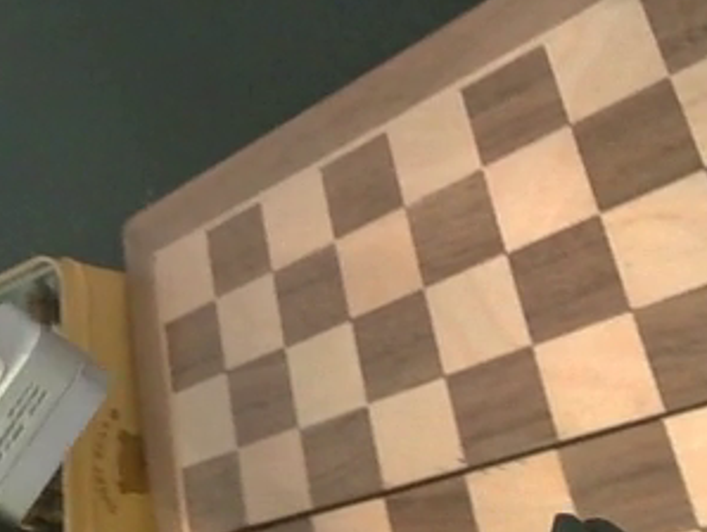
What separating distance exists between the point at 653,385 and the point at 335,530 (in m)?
0.114

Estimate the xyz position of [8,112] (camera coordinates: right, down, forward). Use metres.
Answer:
(-0.207, -0.092, 0.536)

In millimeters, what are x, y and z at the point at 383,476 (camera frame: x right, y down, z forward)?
(9, 67, 301)

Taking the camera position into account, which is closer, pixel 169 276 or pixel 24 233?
pixel 169 276

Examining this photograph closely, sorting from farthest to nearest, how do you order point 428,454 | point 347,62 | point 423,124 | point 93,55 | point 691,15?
point 93,55 > point 347,62 > point 423,124 > point 428,454 > point 691,15

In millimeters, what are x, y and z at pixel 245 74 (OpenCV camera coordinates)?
(-49, -85, 411)

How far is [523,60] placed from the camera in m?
0.298

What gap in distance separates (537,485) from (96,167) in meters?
0.293

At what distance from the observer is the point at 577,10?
0.950 feet

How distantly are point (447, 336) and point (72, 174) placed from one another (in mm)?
267

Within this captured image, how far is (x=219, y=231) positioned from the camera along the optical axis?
0.369 meters

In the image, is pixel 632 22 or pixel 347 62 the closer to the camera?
pixel 632 22

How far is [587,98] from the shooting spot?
28.2 centimetres

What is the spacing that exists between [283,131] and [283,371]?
92 millimetres

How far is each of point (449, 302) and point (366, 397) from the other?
43 millimetres

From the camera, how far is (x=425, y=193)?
31.2cm

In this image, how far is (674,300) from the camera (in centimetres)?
25.6

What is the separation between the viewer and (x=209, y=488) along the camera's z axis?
347 mm

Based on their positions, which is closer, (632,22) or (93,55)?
(632,22)

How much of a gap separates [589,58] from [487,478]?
128 mm

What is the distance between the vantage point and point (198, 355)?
0.364m

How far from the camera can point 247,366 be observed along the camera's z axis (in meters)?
0.346

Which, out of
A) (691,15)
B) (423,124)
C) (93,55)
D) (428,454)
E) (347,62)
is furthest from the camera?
(93,55)
